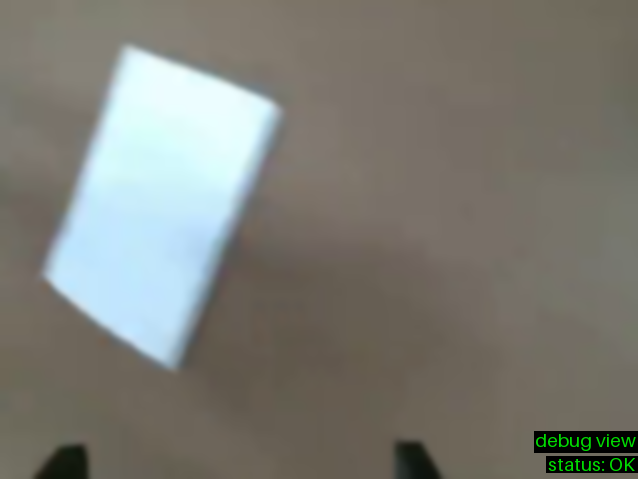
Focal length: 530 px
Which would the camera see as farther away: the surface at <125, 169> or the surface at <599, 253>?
the surface at <125, 169>
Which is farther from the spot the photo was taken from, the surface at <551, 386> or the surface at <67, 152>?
the surface at <67, 152>
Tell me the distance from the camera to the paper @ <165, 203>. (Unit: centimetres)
about 41cm
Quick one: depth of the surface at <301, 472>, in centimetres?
about 37cm
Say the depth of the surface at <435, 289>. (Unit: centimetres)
about 35cm
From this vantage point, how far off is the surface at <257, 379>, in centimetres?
about 38cm
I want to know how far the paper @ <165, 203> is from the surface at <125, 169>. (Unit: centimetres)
about 5cm
